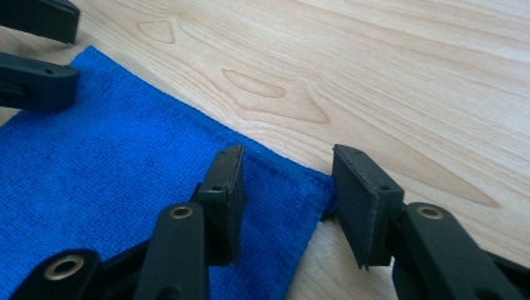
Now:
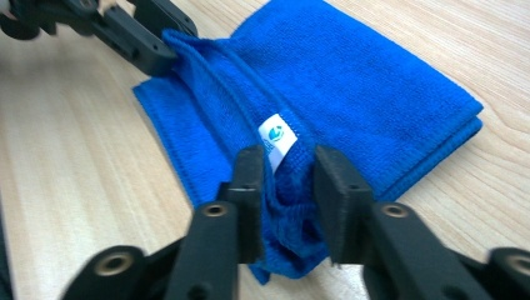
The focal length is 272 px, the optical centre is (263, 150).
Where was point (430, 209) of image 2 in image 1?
out of view
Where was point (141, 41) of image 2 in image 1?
moved
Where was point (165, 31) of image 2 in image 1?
moved
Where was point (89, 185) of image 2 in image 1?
out of view
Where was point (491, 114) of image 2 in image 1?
out of view
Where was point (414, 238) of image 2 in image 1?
on the gripper
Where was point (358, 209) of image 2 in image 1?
on the gripper
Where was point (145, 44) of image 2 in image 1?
moved
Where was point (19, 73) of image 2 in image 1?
out of view
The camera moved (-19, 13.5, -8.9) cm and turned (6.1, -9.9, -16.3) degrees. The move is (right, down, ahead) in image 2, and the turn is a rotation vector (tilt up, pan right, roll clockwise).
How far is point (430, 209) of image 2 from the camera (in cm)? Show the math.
Match in image 1: out of view, so can't triangulate
Depth by eye ≈ 12.9 cm
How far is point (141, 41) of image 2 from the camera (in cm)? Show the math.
Match in image 1: it moved, so can't triangulate
Depth by eye ≈ 14.2 cm
